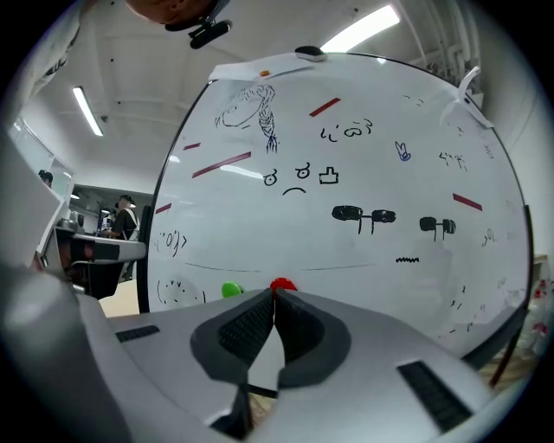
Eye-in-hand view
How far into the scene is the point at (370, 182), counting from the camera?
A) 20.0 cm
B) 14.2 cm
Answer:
B
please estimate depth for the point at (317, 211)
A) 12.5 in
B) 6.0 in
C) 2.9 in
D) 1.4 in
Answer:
B
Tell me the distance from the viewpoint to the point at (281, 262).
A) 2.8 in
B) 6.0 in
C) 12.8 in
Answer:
B
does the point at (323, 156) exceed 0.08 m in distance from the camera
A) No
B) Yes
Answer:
B
